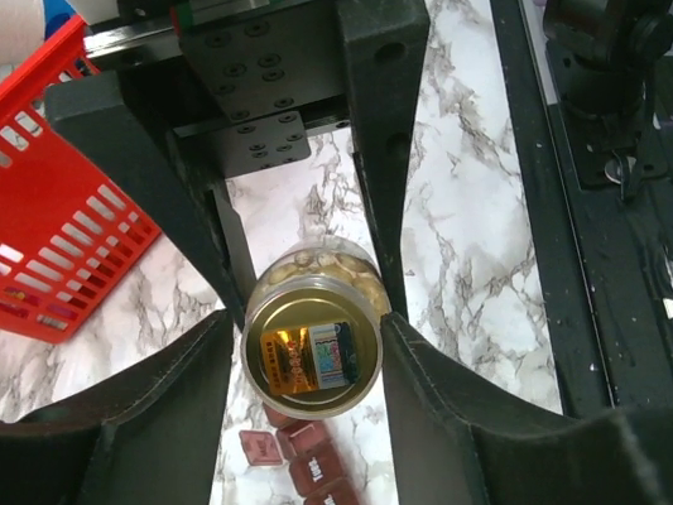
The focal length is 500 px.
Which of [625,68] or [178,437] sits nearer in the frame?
[178,437]

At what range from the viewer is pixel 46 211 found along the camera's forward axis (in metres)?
0.425

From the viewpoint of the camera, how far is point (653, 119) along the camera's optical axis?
45.4 centimetres

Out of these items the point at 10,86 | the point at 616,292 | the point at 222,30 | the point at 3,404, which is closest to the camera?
the point at 222,30

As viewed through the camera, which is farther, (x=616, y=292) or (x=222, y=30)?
(x=616, y=292)

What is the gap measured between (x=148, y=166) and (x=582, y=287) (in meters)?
0.371

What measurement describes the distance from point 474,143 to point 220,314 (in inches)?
16.67

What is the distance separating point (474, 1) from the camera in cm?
61.6

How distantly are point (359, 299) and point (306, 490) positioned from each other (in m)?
0.277

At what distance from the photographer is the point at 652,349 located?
36.7 cm

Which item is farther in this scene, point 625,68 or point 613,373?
point 625,68

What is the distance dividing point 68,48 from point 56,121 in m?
0.313

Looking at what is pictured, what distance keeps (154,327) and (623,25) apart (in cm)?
48.2

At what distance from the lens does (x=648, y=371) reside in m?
0.360

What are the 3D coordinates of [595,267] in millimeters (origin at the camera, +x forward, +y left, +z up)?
(410, -214, -12)

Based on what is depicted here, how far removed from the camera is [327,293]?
13.5cm

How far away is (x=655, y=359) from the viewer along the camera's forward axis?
363 millimetres

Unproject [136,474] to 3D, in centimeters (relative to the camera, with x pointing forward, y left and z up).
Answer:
(7.4, 3.1, -3.4)

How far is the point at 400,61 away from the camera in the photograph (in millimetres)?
127

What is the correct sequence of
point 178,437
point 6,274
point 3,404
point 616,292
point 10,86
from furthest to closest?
point 3,404 > point 6,274 > point 616,292 > point 10,86 > point 178,437

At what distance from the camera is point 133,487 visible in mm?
73

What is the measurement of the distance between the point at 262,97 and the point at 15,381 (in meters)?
0.514

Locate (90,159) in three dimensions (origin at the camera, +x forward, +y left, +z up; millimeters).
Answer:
(132, 67, 25)
